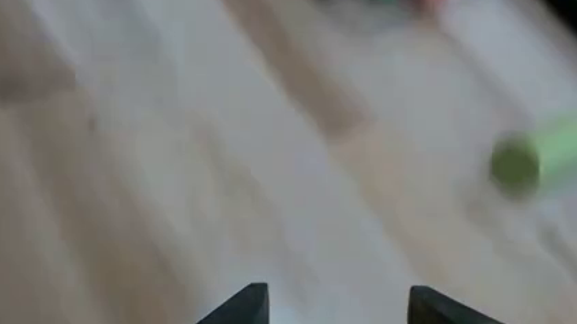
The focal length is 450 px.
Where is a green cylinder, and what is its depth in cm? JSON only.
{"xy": [543, 157], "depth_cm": 24.0}
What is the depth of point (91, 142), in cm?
21.0
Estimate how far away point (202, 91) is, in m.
0.23
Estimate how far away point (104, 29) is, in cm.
24.1
